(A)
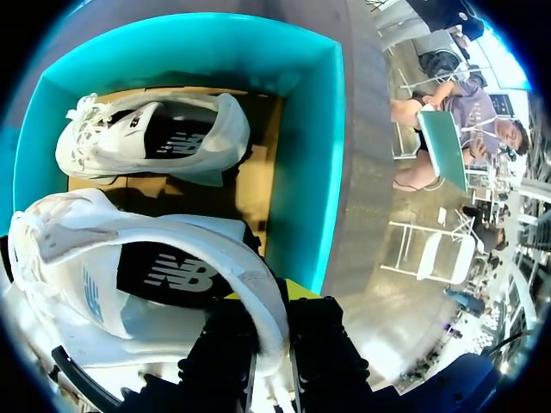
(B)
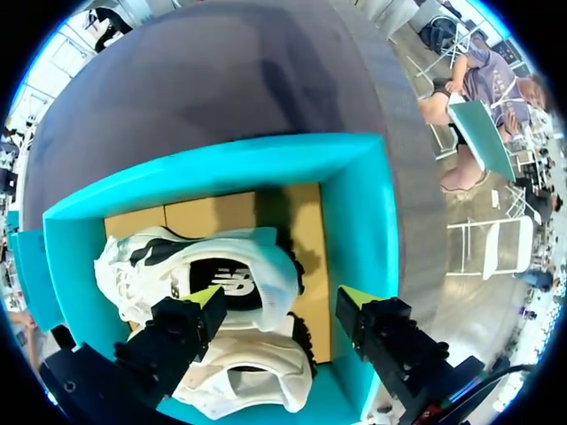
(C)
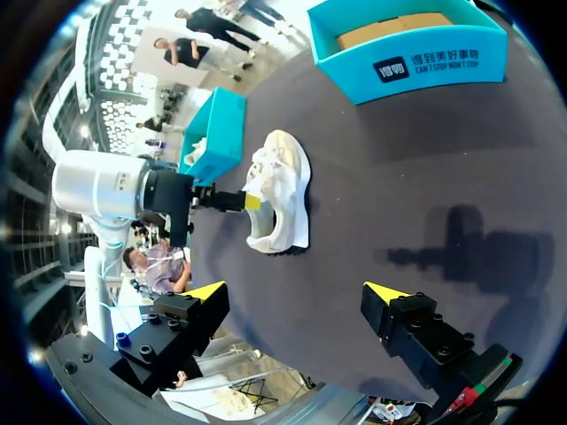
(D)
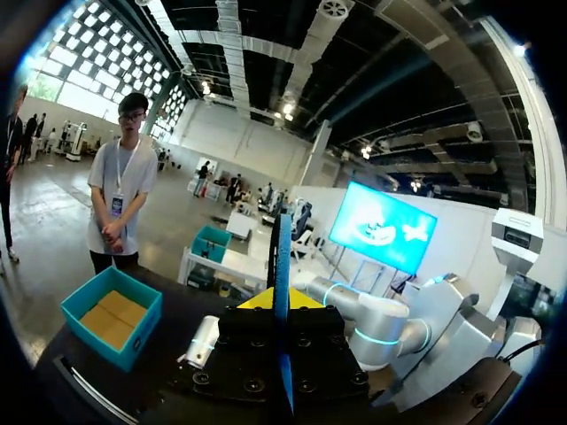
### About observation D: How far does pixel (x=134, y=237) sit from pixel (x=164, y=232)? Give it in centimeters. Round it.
Estimated: 256 cm.

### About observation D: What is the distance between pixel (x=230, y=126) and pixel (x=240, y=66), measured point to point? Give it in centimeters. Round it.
Best guess: 347 cm.

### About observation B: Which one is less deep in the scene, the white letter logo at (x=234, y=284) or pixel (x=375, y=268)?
Pixel (x=375, y=268) is nearer.

